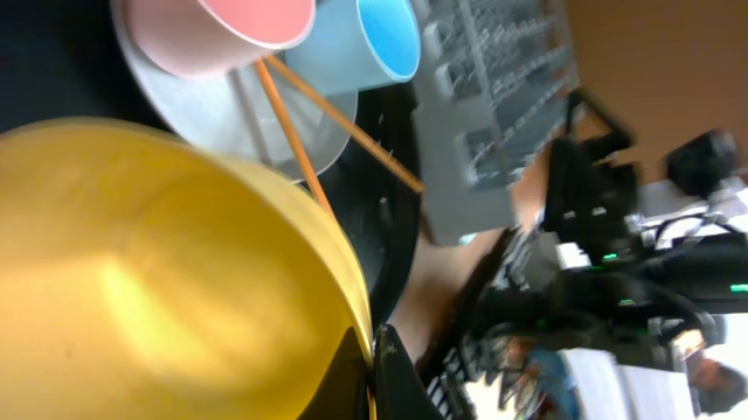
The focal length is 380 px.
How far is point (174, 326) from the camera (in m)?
0.133
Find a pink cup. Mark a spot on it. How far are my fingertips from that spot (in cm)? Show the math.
Where the fingertips would meet: pixel (371, 345), depth ~ 9.5 cm
Pink cup: pixel (201, 36), depth ~ 18.0 cm
Ahead = object depth - fingertip depth = 18.0 - 9.5 = 8.5 cm
Right of the fingertips ~ -8.2 cm
Down from the fingertips ~ -11.7 cm
Straight-line distance = sqrt(ahead**2 + right**2 + down**2) = sqrt(8.5**2 + (-8.2)**2 + (-11.7)**2) = 16.6 cm
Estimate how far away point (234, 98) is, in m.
0.260
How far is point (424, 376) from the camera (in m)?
0.413
